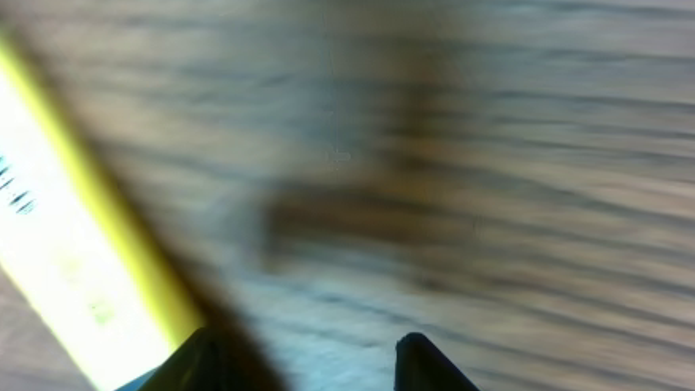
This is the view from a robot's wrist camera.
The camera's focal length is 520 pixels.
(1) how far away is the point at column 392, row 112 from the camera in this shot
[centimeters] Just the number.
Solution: 10.1
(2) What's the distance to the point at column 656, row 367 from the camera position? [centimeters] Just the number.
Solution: 11.3
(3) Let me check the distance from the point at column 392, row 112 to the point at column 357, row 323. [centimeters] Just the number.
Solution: 4.7
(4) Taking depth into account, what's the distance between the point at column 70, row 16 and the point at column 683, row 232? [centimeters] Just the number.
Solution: 13.0
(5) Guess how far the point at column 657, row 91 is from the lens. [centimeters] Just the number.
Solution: 9.7
